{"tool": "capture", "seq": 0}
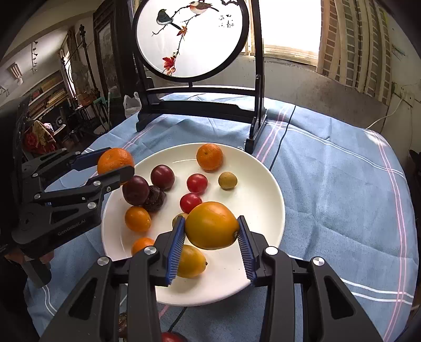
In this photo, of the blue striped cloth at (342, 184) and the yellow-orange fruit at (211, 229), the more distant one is the blue striped cloth.
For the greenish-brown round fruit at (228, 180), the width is 3 centimetres.
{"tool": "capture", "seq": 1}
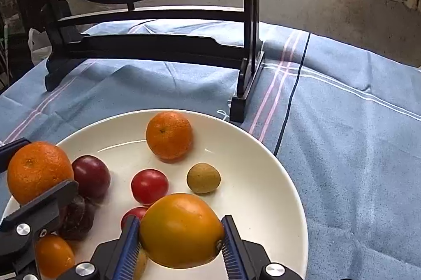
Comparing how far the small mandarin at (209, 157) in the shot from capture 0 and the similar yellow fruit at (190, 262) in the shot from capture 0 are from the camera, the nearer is the similar yellow fruit.
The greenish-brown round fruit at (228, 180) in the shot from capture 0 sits 23 centimetres from the camera.
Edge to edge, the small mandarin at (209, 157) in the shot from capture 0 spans 4 centimetres.
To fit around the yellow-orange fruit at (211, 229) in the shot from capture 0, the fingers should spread 4 centimetres.
